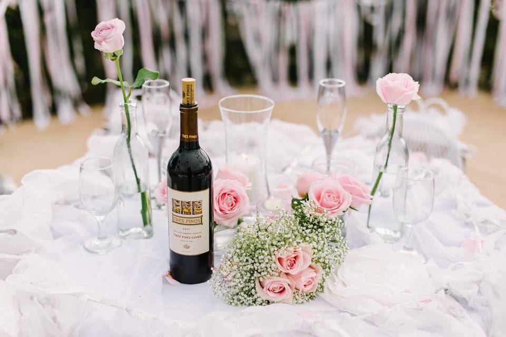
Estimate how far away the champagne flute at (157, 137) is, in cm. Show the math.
Edge pixels: (153, 80), (159, 184)
Physical size ≈ 28.7 cm
Size in the image = √((159 - 153)² + (184 - 80)²) = 104 px
Focal length ≈ 510 px
Distance from the camera = focal length × physical size / size in the image = 510 × 28.7 / 104 = 140.7 cm
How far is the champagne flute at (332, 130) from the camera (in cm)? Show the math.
Edge pixels: (331, 78), (328, 171)
Physical size ≈ 25.7 cm
Size in the image = √((331 - 328)² + (171 - 78)²) = 93 px
Distance from the camera = focal length × physical size / size in the image = 510 × 25.7 / 93 = 140.9 cm
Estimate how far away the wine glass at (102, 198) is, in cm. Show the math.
Edge pixels: (94, 156), (104, 253)
Physical size ≈ 22.4 cm
Size in the image = √((104 - 94)² + (253 - 156)²) = 98 px
Distance from the camera = focal length × physical size / size in the image = 510 × 22.4 / 98 = 116.6 cm
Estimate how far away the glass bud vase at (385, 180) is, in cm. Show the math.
Edge pixels: (395, 104), (383, 238)
Physical size ≈ 32.8 cm
Size in the image = √((395 - 383)² + (238 - 104)²) = 135 px
Distance from the camera = focal length × physical size / size in the image = 510 × 32.8 / 135 = 123.9 cm
